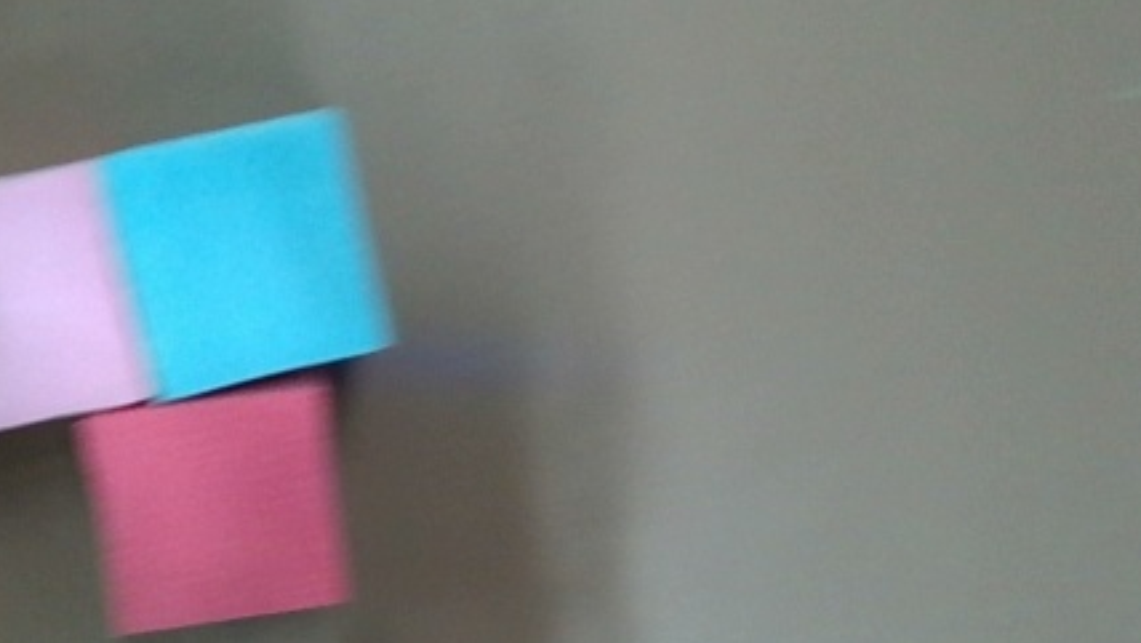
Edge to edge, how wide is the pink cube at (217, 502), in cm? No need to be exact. 6 centimeters, roughly.
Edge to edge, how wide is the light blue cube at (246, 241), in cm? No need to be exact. 6 centimeters, roughly.
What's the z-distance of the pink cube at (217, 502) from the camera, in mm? I'd estimate 263 millimeters.
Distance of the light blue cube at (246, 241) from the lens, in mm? The depth is 250 millimeters.
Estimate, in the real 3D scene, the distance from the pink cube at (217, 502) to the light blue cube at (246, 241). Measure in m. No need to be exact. Estimated: 0.07 meters.
